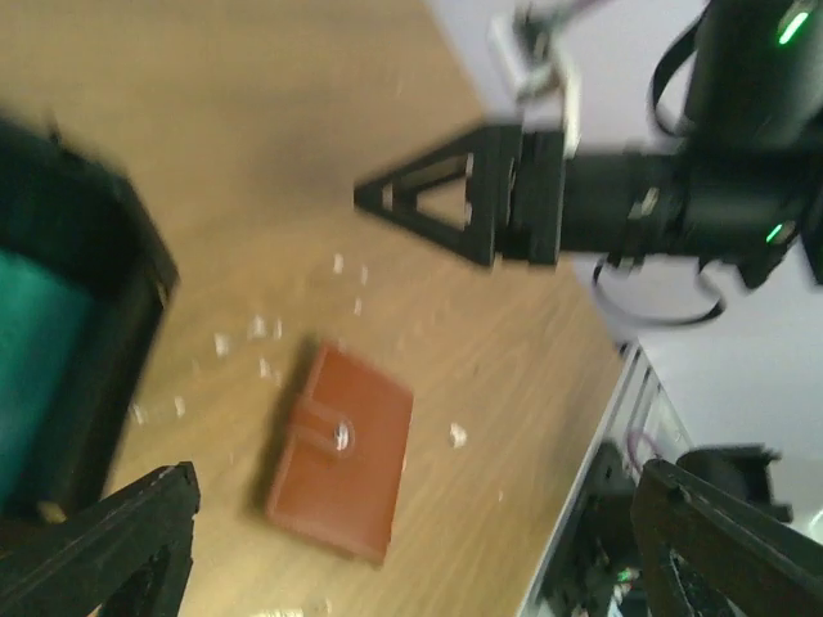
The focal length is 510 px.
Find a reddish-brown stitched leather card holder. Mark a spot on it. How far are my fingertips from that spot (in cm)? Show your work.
Where the fingertips would meet: pixel (413, 494), depth ≈ 9.5 cm
Reddish-brown stitched leather card holder: pixel (336, 487), depth ≈ 26.9 cm
Ahead = object depth − fingertip depth = 26.9 − 9.5 = 17.4 cm
Right of the fingertips ≈ -4.0 cm
Down from the fingertips ≈ 5.9 cm
Distance = √(ahead² + right² + down²) = √(17.4² + (-4.0)² + 5.9²) = 18.8 cm
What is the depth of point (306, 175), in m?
0.350
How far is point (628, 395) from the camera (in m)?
0.615
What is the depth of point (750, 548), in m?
0.062
